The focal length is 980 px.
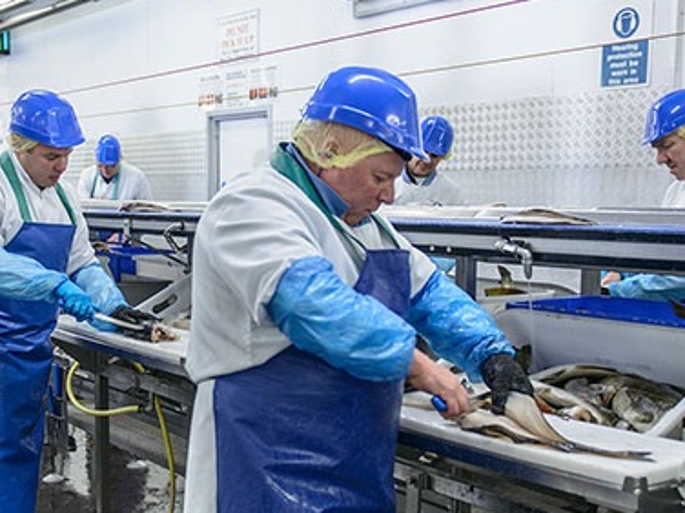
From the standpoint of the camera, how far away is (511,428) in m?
1.84

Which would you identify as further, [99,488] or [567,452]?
[99,488]

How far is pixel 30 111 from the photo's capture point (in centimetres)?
277

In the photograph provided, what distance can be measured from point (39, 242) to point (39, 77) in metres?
8.30

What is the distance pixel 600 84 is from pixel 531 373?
3.05 m

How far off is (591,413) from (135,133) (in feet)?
24.3

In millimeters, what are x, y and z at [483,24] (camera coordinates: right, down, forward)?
(803, -1339, 5845)

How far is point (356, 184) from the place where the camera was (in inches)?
74.6

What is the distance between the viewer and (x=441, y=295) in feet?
7.07

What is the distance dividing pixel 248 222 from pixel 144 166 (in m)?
7.28

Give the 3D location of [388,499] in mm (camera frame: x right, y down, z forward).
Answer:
(88, 471, 1914)

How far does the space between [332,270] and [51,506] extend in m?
3.03

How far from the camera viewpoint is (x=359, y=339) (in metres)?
1.66

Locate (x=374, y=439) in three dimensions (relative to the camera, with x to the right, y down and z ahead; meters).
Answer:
(0.06, 0.34, 1.85)

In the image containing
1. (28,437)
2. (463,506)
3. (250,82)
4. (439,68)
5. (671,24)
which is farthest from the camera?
(250,82)

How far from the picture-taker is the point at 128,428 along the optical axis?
3.65 m

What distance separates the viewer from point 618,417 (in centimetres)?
222

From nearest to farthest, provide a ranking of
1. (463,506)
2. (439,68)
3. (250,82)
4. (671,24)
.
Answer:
(463,506) → (671,24) → (439,68) → (250,82)

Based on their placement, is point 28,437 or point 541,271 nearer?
point 28,437

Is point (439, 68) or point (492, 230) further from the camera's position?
point (439, 68)

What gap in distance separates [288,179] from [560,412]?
2.62ft

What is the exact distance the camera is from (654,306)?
2.72 m

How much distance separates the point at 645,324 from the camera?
2.44 meters
